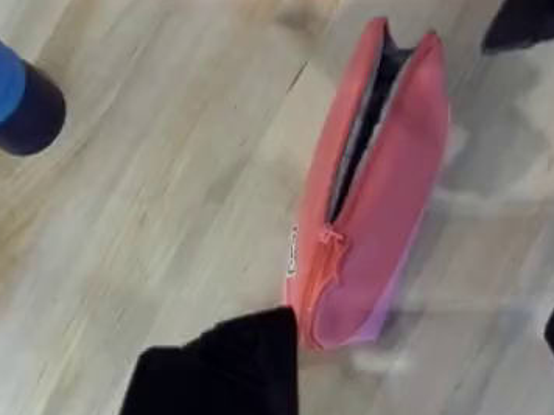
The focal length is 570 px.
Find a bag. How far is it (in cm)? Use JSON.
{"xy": [383, 137], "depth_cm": 35.7}
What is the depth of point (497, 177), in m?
0.430
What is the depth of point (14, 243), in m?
0.489
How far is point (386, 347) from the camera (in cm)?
42.6
